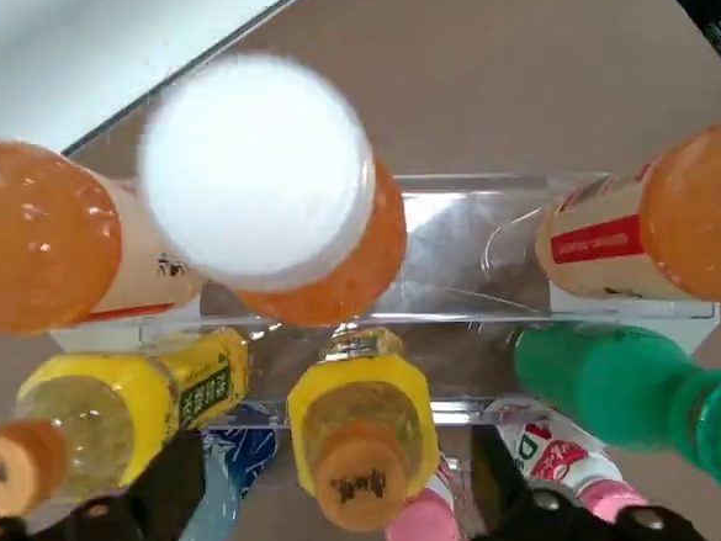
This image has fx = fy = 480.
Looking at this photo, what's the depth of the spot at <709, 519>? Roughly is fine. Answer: 0.45 meters
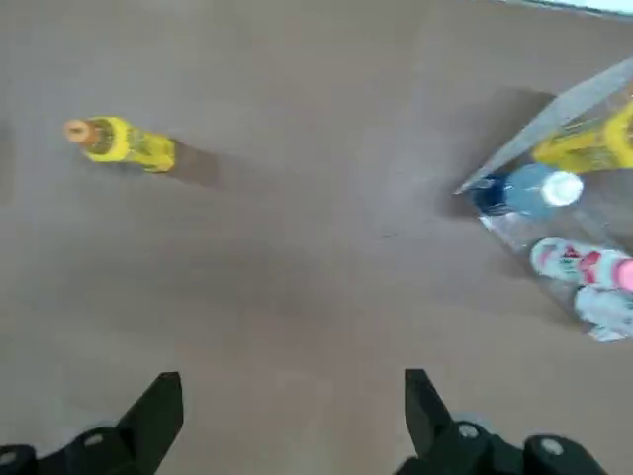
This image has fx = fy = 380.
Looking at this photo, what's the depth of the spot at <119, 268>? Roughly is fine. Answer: 0.70 meters
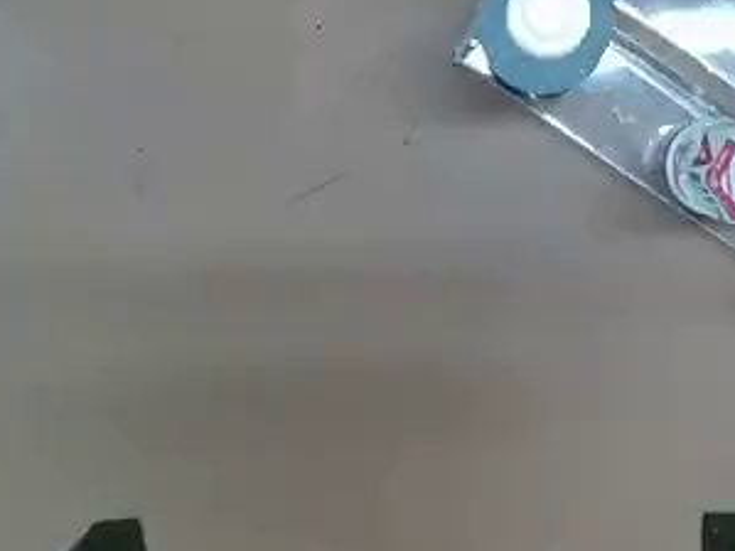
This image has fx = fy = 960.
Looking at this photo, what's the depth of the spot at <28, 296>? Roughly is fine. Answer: 0.73 meters
